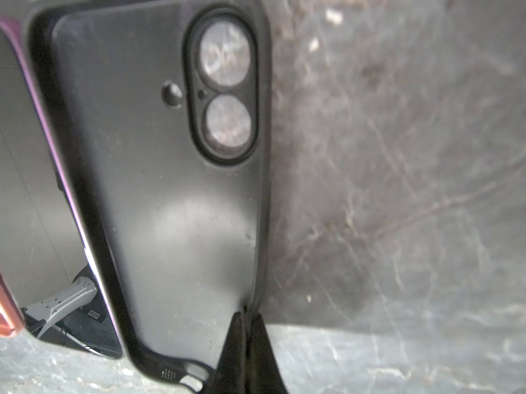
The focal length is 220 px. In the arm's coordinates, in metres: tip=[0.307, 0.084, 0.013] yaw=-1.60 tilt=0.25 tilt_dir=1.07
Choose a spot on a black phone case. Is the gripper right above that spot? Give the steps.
Black phone case: pixel (157, 204)
Where the gripper would land: (247, 313)
Offset right in the picture ≈ -0.036 m
Offset up in the picture ≈ 0.047 m
Picture right, in the arm's axes = (cos(yaw), sin(yaw)) = (cos(-1.60), sin(-1.60)) = (-0.029, -1.000)
Picture up, in the arm's axes = (-sin(yaw), cos(yaw)) = (1.000, -0.029)
Move = offset right × picture right + offset up × picture up = -0.036 × (-0.029, -1.000) + 0.047 × (1.000, -0.029) = (0.048, 0.035) m
Goal = tip + move = (0.307, 0.084) + (0.048, 0.035) = (0.355, 0.119) m
Distance to move = √(0.048² + 0.035²) = 0.059 m
Lined up (within 0.02 m)? 0.059 ≥ 0.02, so no
